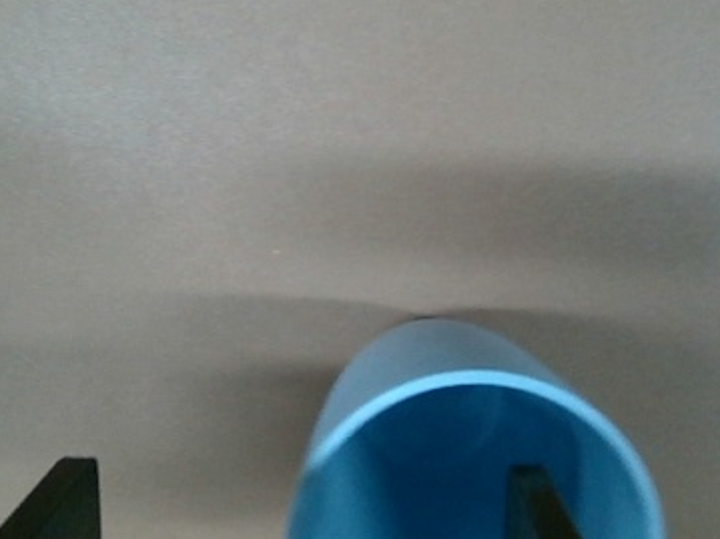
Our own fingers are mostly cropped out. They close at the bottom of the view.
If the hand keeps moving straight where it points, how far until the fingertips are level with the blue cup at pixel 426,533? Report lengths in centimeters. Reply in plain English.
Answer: Around 6.2 cm to go.
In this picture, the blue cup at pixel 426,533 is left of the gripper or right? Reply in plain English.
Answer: I'm going with right.
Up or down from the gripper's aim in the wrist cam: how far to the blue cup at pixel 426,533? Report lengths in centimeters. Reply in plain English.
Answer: 3.6 cm down in the wrist view.
